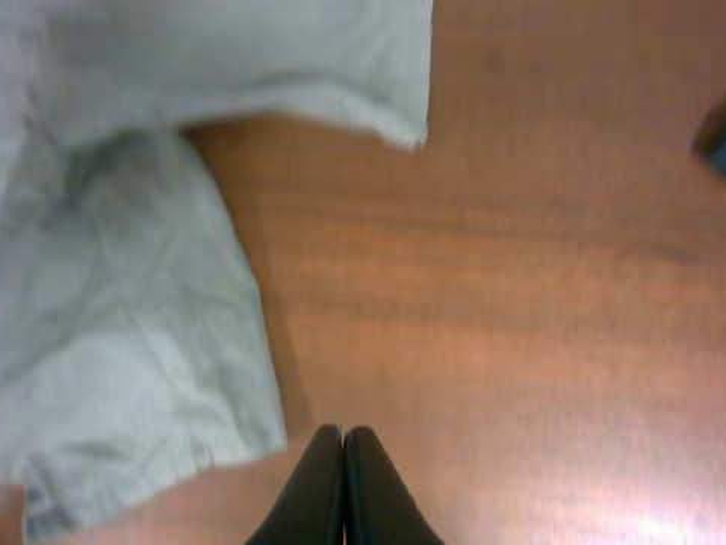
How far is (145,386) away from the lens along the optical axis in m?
0.331

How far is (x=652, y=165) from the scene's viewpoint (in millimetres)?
373

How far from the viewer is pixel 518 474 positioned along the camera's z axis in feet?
1.134

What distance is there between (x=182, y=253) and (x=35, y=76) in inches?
9.01

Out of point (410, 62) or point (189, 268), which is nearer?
point (189, 268)

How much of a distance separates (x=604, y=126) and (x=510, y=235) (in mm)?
112

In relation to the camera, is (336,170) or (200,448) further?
(336,170)

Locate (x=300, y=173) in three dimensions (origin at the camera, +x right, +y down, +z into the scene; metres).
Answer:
(-0.051, -0.080, 0.397)

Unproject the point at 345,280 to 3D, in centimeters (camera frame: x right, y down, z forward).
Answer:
(-1.4, 0.6, 37.9)

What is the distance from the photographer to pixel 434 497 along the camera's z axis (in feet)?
1.140

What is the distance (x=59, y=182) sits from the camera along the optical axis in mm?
390

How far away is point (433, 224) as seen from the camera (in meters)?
0.380

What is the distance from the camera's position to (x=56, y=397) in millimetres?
331

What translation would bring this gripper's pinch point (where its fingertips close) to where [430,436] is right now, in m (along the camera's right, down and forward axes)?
(0.052, 0.083, 0.260)

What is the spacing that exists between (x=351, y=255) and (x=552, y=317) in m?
0.155

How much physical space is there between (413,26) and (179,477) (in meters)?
0.395

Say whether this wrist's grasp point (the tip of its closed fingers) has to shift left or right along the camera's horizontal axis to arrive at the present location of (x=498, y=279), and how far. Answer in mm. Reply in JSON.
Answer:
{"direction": "right", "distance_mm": 104}

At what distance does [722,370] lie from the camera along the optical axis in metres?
0.346

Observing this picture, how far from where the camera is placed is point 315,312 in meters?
0.377

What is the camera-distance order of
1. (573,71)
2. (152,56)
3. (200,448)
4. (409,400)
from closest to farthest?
(200,448) < (409,400) < (573,71) < (152,56)

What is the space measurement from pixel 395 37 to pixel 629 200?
22.6cm

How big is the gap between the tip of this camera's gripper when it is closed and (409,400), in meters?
0.274

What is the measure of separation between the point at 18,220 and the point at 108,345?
0.479 ft

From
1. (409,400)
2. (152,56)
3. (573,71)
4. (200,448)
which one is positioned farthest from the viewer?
(152,56)

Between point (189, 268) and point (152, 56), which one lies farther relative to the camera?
point (152, 56)

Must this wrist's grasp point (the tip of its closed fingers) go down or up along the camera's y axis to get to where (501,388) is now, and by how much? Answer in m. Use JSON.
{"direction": "down", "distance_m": 0.048}

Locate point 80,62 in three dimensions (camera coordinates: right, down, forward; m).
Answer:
(-0.250, -0.186, 0.422)
